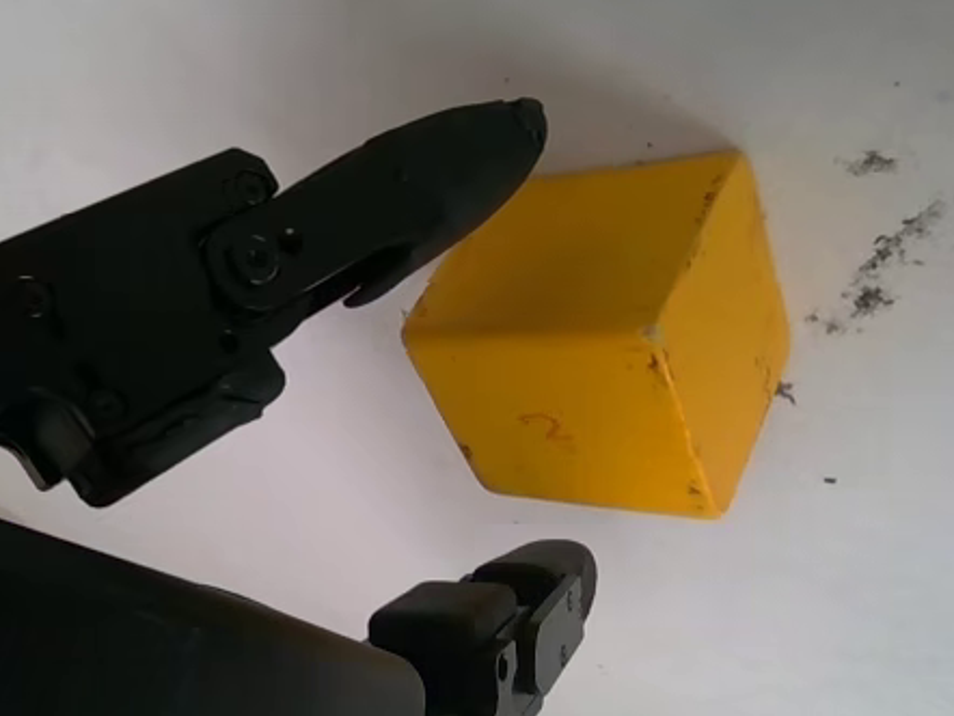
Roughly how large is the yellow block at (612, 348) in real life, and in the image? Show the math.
Actual size ≈ 7.2 cm
Endpoints: (419, 375), (786, 325)
Apparent size = √((786 − 419)² + (375 − 325)²) = 370 px
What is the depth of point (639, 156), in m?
0.155
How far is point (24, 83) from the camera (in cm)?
23.4
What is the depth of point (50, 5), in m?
0.205
